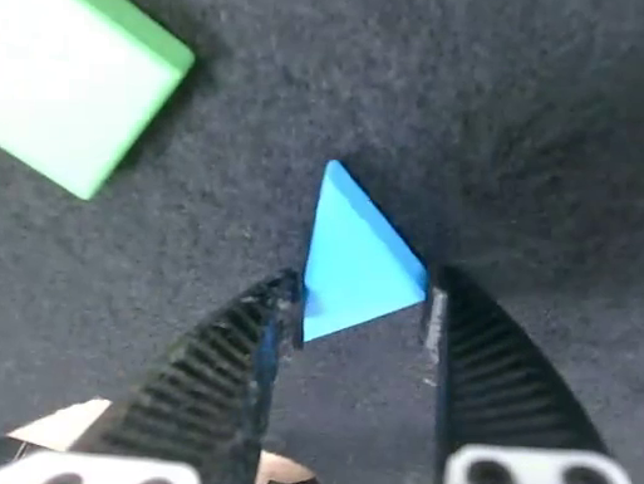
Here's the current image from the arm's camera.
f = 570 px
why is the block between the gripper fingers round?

it's not round, it's triangular

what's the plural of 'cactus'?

cacti or cactuses

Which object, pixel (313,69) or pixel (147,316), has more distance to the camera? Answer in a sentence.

Pixel (147,316) sits farther back.

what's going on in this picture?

a black ridged gripper is closing around a blue triangular block on a dark surface, with a light green block off in the upper left corner.

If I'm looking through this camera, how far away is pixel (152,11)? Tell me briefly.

Around 100 mm.

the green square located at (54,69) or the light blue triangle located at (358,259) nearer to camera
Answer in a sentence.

The green square is nearer the lens.

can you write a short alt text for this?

a blue triangle block between two black gripper fingers on a dark surface.

